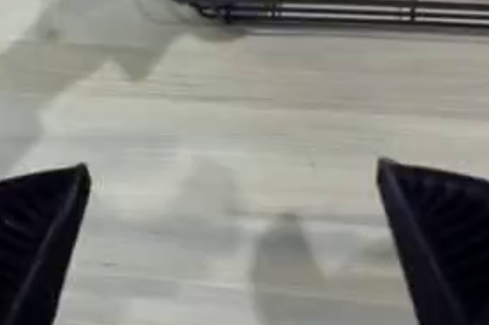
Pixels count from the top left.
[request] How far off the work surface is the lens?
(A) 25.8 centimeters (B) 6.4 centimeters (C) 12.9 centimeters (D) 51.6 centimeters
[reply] (D) 51.6 centimeters
